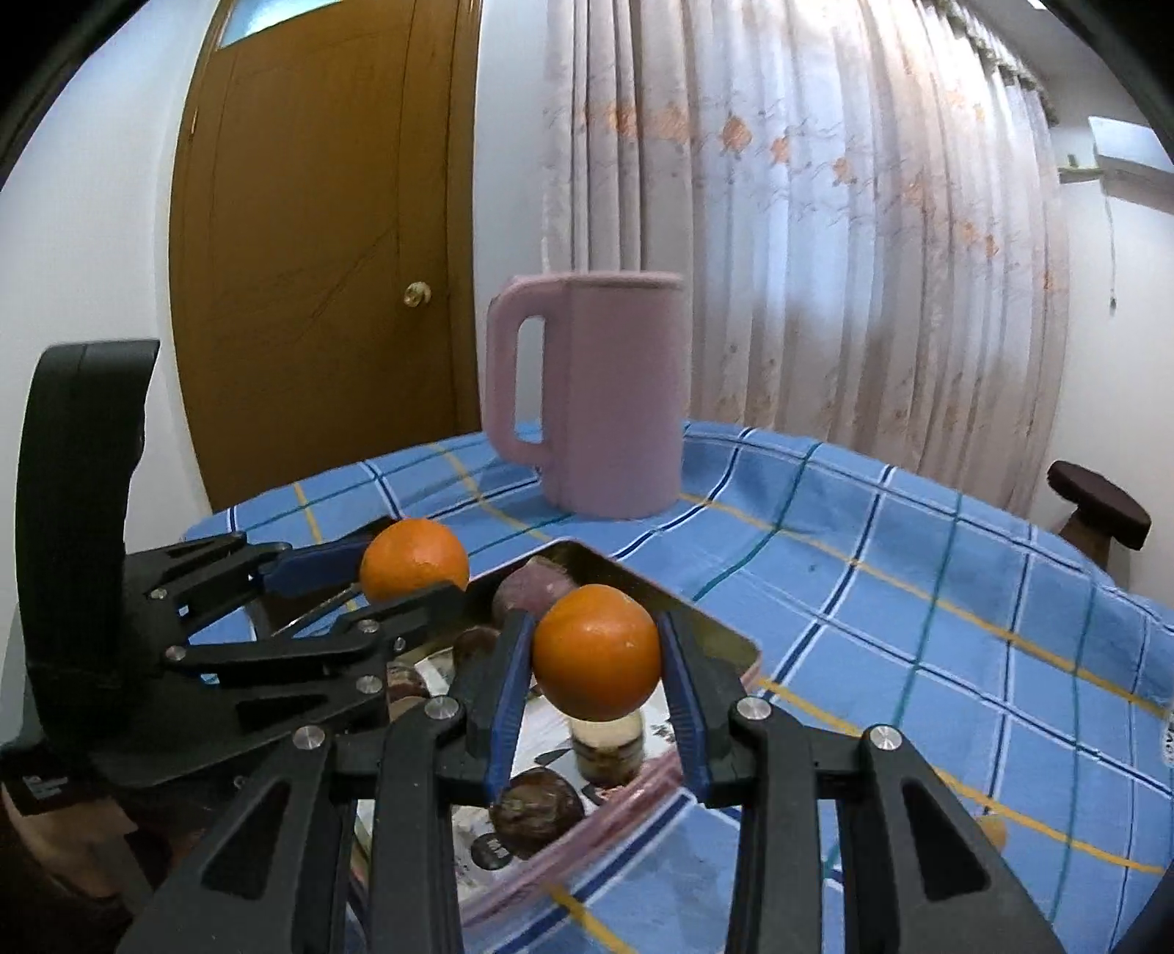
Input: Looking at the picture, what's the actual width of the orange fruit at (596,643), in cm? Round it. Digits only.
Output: 3
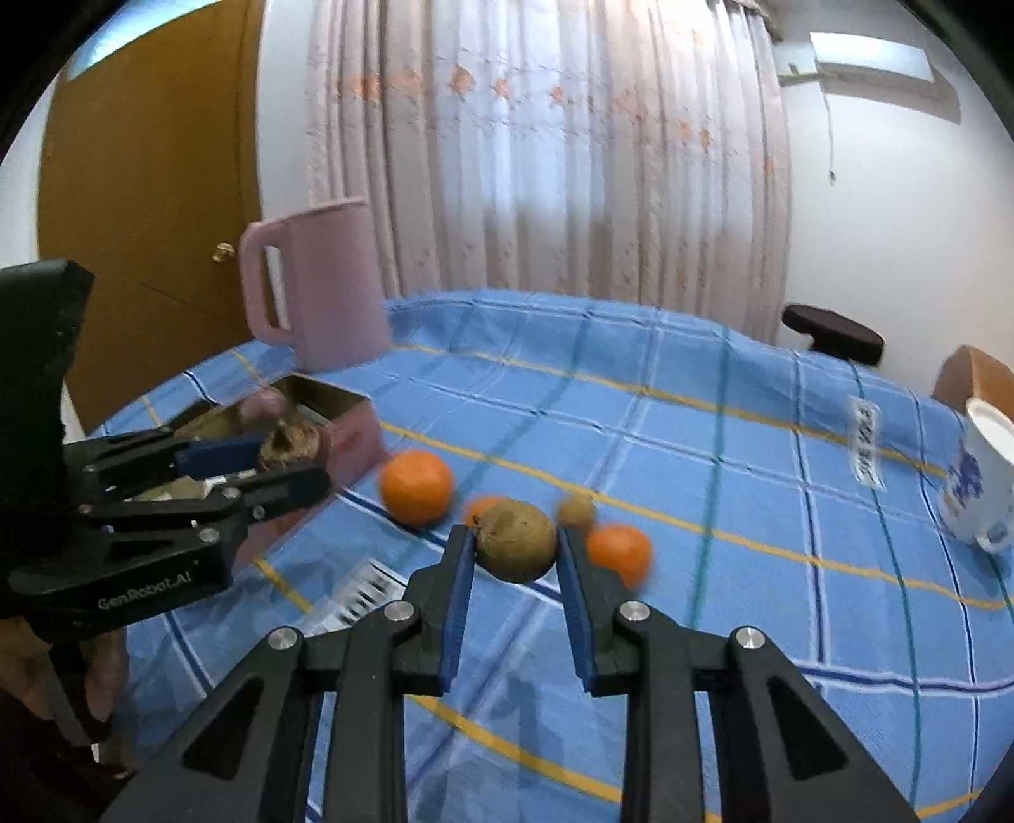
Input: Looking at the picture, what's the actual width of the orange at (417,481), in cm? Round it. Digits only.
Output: 5
